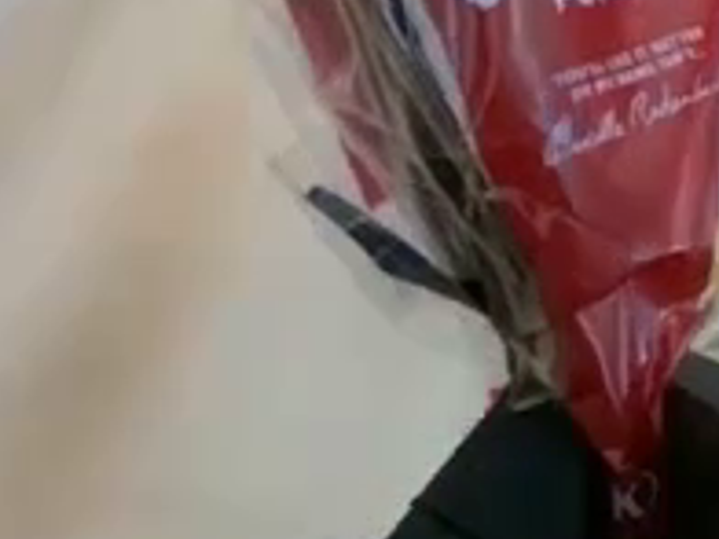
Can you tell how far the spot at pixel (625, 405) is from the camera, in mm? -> Around 91 millimeters
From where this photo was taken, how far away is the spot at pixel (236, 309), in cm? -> Around 29.5 centimeters
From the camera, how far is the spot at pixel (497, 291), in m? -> Around 0.100 meters
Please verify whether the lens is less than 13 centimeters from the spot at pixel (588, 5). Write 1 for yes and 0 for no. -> 1
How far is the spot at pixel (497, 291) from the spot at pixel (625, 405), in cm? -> Around 1.5 centimeters
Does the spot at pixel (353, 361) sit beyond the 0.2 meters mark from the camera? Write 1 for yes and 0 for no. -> 1
